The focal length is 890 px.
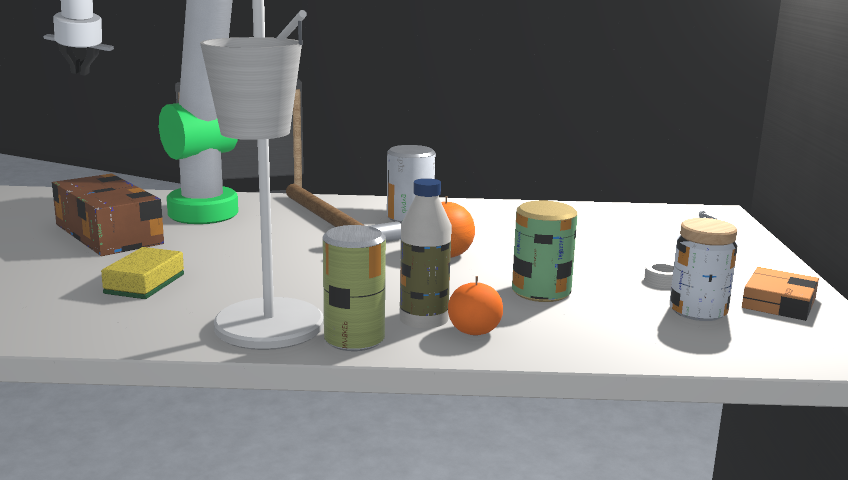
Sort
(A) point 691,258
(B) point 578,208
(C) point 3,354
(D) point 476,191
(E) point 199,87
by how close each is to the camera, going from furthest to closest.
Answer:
(D) point 476,191 > (B) point 578,208 > (E) point 199,87 > (A) point 691,258 > (C) point 3,354

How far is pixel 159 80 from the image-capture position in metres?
4.864

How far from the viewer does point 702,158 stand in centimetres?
370.8

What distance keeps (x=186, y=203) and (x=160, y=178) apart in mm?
3896

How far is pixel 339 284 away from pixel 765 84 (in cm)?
304.5

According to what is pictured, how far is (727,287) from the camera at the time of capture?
1032 millimetres

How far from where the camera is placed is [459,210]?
1.207 meters

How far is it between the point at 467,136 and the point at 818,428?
301.7 centimetres

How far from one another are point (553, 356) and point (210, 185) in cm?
65.5

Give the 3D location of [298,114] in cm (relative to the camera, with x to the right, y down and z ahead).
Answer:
(-43.5, -43.5, 309.3)

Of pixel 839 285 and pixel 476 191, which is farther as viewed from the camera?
pixel 476 191

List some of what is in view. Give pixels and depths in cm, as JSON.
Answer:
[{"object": "box", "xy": [780, 293], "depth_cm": 105.7}]

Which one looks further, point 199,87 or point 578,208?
point 578,208

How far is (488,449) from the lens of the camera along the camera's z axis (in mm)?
2435

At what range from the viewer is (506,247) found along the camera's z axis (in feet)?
4.207

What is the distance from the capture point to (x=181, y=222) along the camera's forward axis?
53.39 inches

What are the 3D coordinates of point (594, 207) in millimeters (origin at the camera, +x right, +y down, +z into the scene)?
(285, -54, 1491)

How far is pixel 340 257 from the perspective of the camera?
35.81 inches
